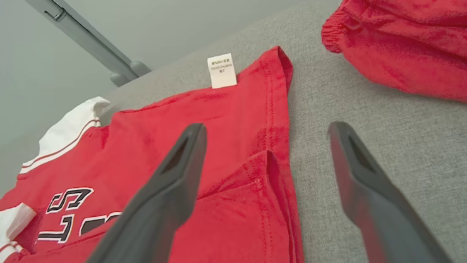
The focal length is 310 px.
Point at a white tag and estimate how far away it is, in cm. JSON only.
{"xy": [221, 62], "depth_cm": 29.5}
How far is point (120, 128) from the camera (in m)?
0.327
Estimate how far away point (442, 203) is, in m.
0.160
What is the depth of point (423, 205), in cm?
16.4
